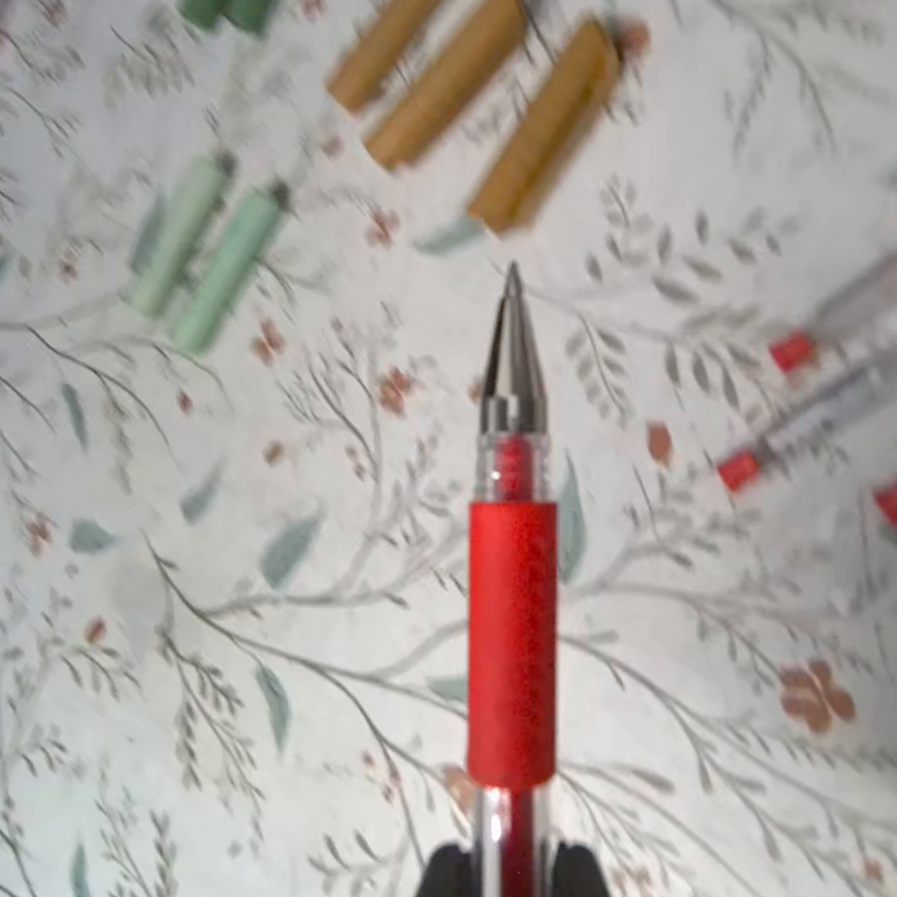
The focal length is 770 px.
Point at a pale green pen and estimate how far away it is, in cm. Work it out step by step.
Position in the image: (262, 205)
Opposite edges: (181, 351), (277, 183)
Apparent span = √((277 − 181)² + (351 − 183)²) = 193 px
True span ≈ 6.3 cm
Distance from the camera = focal length × true span / apparent span = 770 × 6.3 / 193 = 25.1 cm
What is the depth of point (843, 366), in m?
0.168
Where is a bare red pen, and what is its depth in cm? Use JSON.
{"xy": [515, 814], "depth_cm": 8.3}
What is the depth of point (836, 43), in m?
0.179
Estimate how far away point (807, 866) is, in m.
0.158
